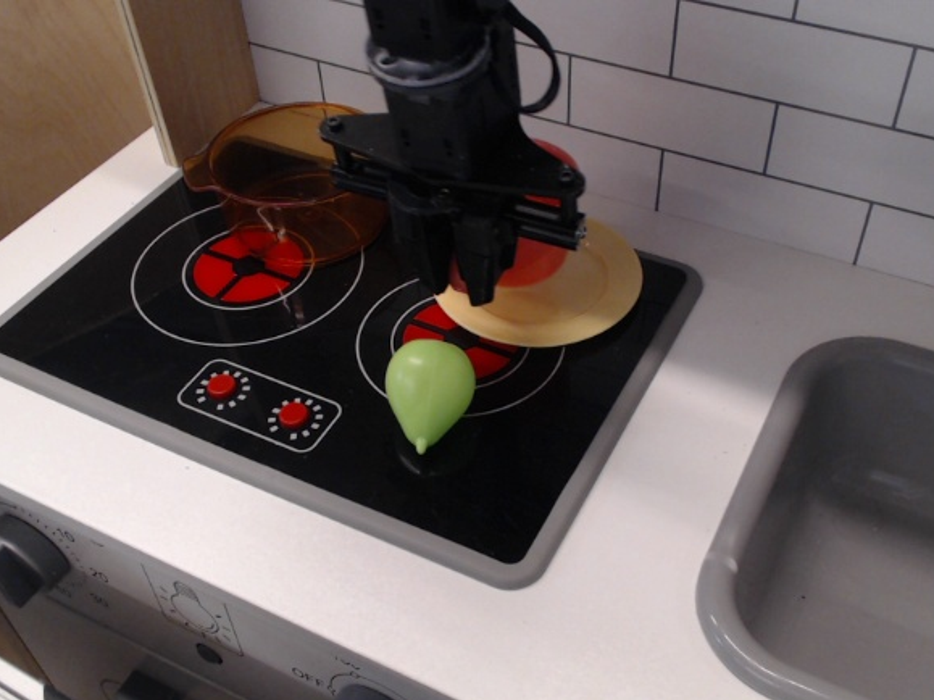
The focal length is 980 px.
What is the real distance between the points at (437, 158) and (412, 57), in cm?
4.1
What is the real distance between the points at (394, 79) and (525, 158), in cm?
6.0
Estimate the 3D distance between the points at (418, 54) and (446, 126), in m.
0.027
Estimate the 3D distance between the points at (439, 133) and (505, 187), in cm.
2.9
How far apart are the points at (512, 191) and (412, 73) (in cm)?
5.4
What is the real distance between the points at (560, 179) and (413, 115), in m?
0.054
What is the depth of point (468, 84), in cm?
30.1
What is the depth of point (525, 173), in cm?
33.7
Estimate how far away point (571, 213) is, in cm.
34.1
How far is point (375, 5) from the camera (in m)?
0.288
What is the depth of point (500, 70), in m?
0.331
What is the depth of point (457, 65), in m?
0.297
